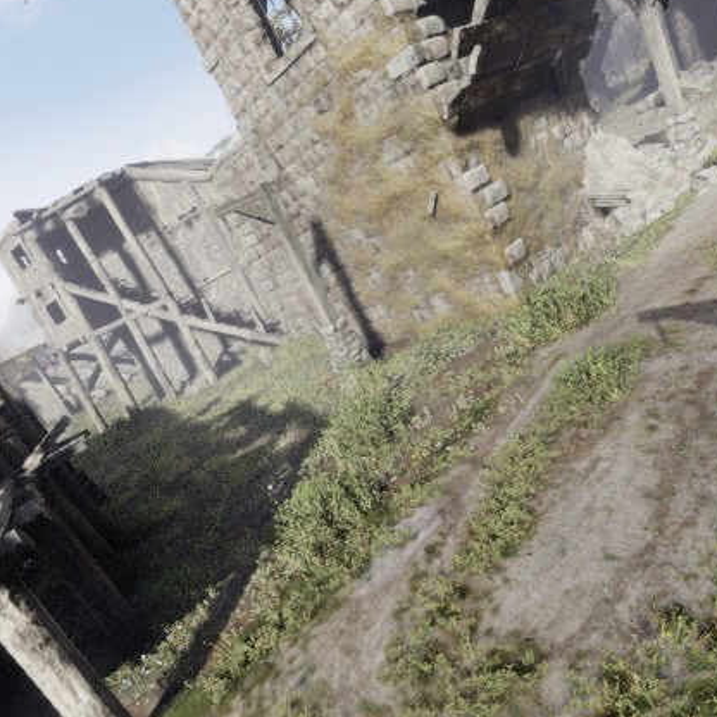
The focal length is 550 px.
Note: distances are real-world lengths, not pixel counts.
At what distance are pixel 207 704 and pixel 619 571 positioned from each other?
4.37 meters

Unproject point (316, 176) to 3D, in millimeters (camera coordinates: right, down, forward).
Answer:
(-1003, -4468, 13603)

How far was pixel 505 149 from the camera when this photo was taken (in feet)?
38.1

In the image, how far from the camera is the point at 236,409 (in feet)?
62.3

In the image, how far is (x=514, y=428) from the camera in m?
7.36

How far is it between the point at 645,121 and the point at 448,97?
16.2 metres

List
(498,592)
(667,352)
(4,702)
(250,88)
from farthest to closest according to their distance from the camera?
1. (250,88)
2. (4,702)
3. (667,352)
4. (498,592)

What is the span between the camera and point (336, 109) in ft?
39.5

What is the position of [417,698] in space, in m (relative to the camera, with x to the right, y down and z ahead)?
(0.50, 2.79, 4.49)

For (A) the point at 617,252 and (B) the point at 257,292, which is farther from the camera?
(B) the point at 257,292

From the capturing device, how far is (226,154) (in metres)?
17.8

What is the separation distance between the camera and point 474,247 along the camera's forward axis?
11.4 metres

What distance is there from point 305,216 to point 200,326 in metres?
12.0

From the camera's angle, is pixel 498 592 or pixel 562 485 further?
pixel 562 485

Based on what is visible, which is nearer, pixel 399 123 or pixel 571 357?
pixel 571 357

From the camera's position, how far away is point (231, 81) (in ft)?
45.7

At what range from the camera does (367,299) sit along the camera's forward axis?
14655mm

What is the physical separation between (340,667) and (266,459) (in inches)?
292

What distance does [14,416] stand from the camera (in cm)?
1158

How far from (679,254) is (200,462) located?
12.4 m

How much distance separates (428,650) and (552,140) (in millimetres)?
11666

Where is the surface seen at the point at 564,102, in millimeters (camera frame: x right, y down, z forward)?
(5036, -6232, 13212)

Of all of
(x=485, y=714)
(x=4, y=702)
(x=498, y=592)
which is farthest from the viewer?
(x=4, y=702)
